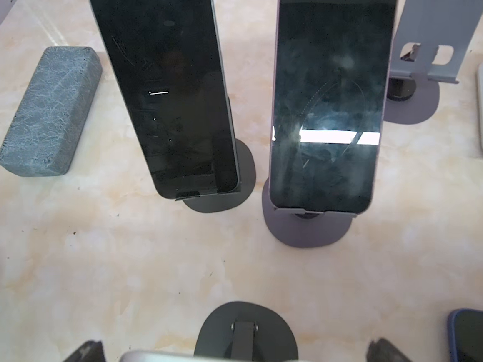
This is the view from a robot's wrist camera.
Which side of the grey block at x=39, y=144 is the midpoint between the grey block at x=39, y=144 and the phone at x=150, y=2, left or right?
right
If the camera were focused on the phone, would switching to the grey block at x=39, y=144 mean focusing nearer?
no
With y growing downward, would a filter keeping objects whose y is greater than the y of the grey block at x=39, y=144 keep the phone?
no
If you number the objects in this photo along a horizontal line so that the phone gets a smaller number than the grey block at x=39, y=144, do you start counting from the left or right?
right
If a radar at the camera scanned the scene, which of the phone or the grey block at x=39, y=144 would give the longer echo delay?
the grey block
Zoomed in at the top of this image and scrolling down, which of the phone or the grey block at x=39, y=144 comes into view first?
the phone
